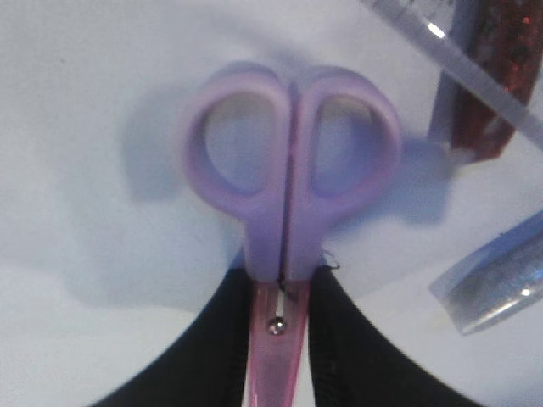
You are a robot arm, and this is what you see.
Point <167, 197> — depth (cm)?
about 10.5cm
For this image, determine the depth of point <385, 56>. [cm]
about 9.3cm
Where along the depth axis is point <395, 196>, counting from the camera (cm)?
about 11.0cm
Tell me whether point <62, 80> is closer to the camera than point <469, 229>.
yes
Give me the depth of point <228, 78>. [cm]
about 9.1cm
